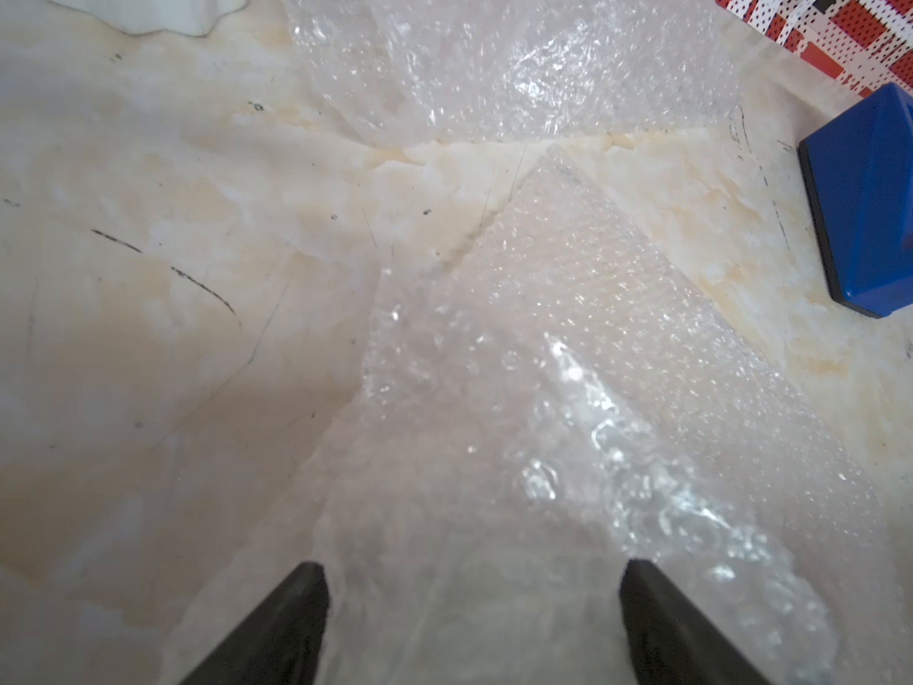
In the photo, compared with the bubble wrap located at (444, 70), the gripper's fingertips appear lower.
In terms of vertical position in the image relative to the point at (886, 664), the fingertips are further up.
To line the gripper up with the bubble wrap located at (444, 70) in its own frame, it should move 1 cm to the left and 11 cm up.
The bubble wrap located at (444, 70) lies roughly 15 cm from the fingertips.
